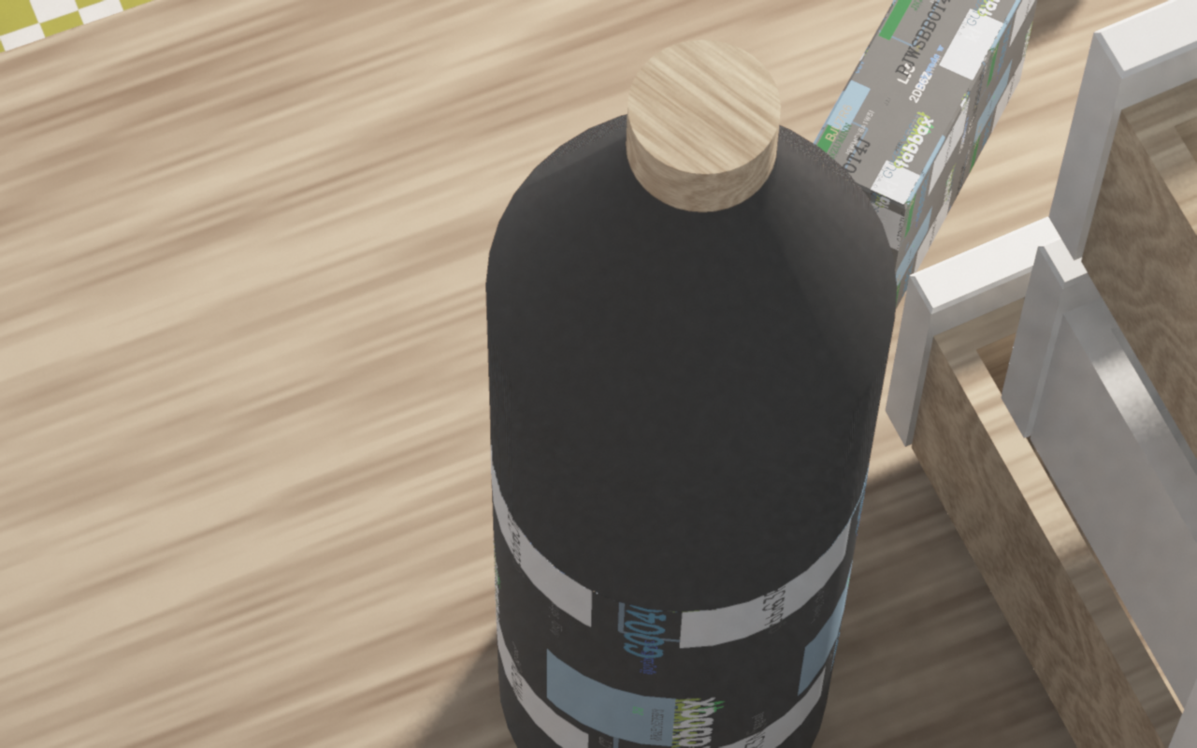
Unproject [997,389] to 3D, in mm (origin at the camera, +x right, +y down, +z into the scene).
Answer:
(101, 4, 1010)

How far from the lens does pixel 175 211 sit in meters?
1.12

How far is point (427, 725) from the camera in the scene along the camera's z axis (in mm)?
1055

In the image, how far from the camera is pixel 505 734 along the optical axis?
3.460 feet

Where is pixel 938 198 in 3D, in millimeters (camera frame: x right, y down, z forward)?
(93, -48, 1089)

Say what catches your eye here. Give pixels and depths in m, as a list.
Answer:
- box (926, 111): 1.052 m

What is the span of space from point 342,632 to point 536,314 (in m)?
0.25

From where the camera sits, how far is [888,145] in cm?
104.7

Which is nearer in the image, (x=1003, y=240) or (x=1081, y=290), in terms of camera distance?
(x=1081, y=290)

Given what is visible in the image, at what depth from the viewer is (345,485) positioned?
1085mm

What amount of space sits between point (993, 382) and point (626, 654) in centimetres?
13.8

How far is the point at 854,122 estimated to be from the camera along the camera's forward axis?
1.05 meters

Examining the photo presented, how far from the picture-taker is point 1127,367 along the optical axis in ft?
2.97

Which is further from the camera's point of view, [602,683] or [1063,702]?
[1063,702]

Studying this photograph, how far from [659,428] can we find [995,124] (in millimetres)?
332

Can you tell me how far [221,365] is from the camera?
1.10 metres

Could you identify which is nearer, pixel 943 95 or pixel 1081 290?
pixel 1081 290

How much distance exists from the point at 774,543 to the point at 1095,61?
13.4cm
